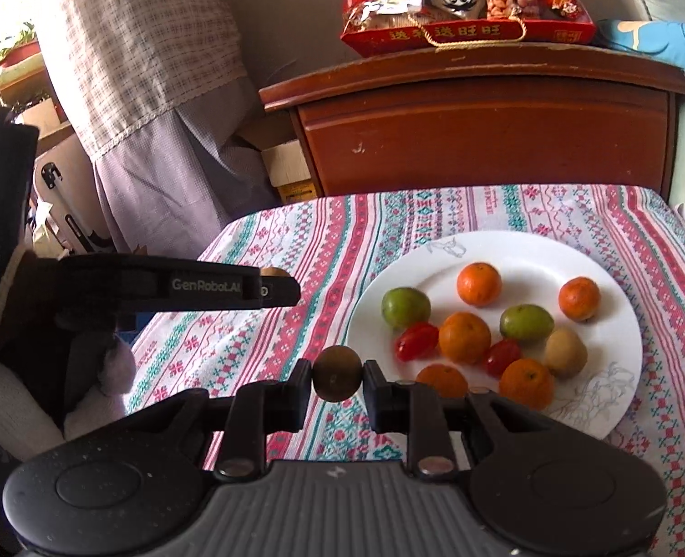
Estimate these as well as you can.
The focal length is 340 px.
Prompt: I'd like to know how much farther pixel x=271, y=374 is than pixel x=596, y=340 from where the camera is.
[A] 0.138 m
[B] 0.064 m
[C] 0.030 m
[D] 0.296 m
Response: [B]

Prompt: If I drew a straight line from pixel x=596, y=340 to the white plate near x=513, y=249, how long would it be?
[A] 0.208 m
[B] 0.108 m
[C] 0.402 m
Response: [B]

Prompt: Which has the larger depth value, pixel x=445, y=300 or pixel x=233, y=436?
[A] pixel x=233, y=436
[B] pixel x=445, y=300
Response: [B]

